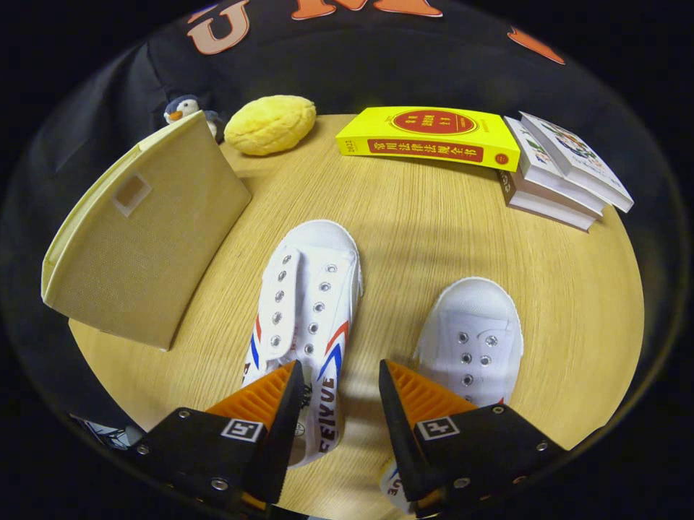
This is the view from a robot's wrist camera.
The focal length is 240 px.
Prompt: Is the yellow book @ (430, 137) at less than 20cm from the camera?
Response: No.

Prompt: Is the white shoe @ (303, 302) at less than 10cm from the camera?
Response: No.

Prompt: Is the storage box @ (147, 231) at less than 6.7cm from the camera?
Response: No.

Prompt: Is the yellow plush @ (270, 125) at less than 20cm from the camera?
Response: No.

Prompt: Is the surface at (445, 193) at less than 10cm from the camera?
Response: No.

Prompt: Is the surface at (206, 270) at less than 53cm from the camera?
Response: Yes.

